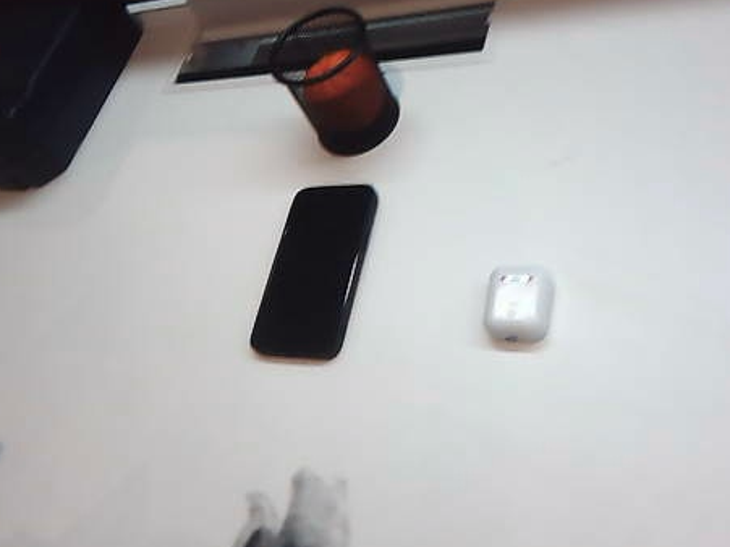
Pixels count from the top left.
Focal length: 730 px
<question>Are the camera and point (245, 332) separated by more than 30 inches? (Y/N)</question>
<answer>N.</answer>
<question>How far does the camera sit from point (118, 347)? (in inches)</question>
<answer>About 26.2 inches.</answer>
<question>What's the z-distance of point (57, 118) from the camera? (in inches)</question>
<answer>About 31.4 inches.</answer>
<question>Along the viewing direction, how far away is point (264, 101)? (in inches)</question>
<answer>About 30.6 inches.</answer>
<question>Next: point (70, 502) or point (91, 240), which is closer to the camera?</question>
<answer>Point (70, 502).</answer>
